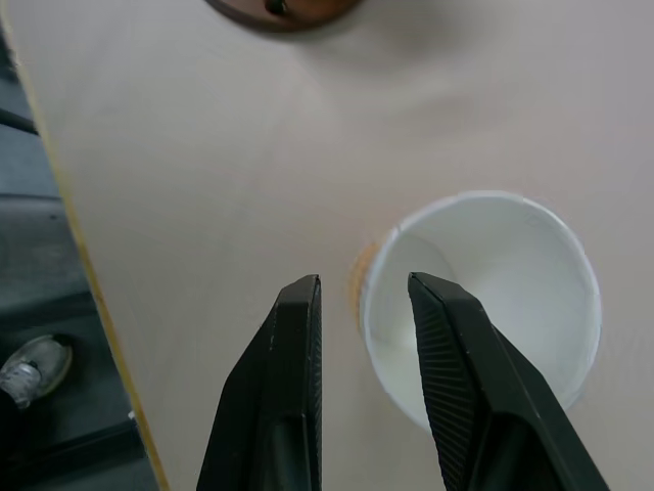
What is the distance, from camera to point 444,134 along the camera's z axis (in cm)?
20.9

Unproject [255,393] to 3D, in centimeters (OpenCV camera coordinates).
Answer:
(-1.1, 2.4, 6.5)

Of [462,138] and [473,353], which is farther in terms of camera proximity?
[462,138]

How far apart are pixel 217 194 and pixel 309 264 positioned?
0.189ft

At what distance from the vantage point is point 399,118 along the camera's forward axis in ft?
0.680

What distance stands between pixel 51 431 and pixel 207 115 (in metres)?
0.885

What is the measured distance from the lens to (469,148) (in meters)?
0.209

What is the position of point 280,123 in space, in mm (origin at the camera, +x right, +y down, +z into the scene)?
(-21, -62, 203)

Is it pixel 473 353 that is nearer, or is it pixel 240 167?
pixel 473 353

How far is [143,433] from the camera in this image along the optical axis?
0.202 meters

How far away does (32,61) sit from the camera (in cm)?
18.6

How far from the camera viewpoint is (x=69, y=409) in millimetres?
804

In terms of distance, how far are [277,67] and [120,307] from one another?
5.56 inches

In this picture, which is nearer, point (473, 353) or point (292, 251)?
point (473, 353)

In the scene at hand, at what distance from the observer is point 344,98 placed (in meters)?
0.205

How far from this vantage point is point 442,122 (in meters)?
0.209

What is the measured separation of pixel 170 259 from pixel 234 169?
5.5 cm

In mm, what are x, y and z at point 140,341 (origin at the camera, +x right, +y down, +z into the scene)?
(-89, 46, 198)

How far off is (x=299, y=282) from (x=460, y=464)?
47mm

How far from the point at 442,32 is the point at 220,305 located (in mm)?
181

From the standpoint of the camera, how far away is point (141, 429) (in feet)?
0.663
